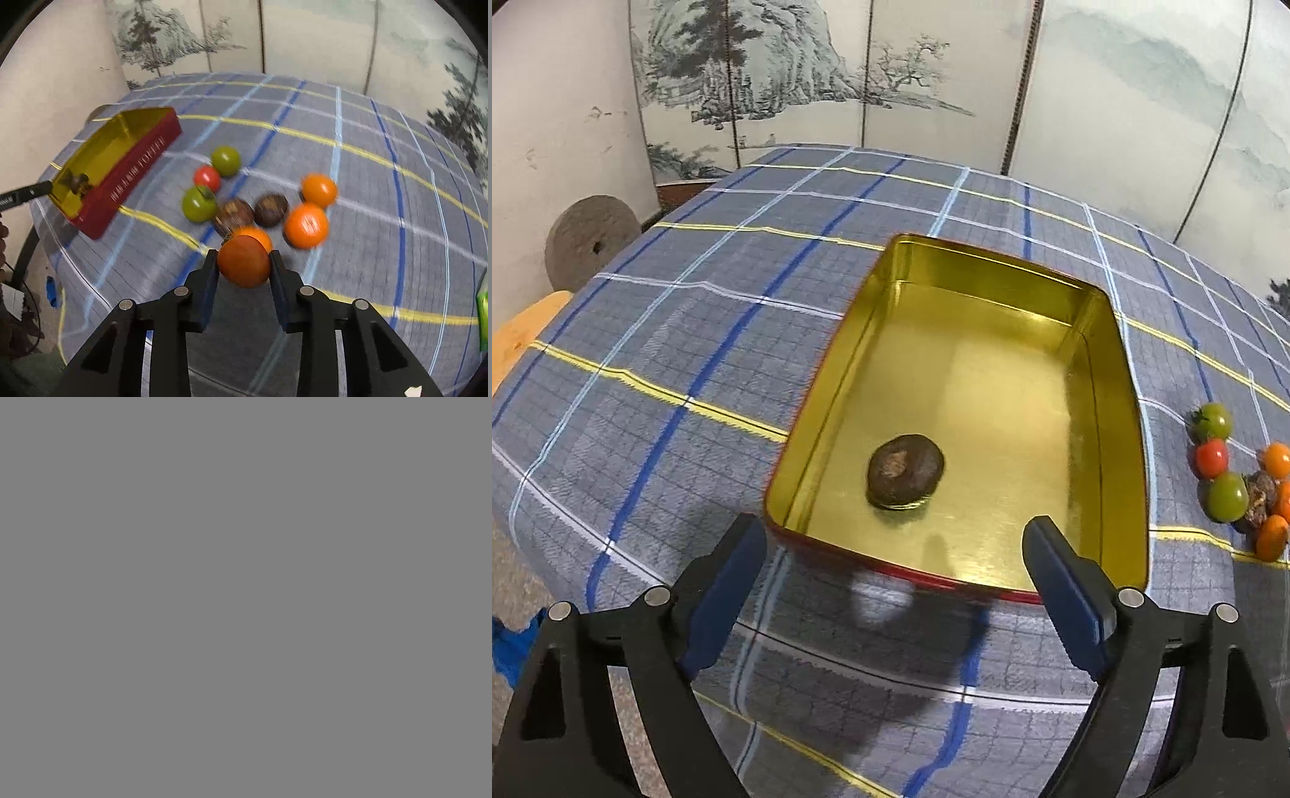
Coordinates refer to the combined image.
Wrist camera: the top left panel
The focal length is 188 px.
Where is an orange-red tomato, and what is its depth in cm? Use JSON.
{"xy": [244, 262], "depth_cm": 9.7}
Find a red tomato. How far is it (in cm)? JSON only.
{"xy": [207, 178], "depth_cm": 19.5}
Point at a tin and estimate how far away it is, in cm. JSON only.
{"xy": [137, 159], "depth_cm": 22.1}
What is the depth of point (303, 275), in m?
0.153
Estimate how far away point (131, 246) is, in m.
0.179
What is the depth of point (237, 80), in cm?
46.1
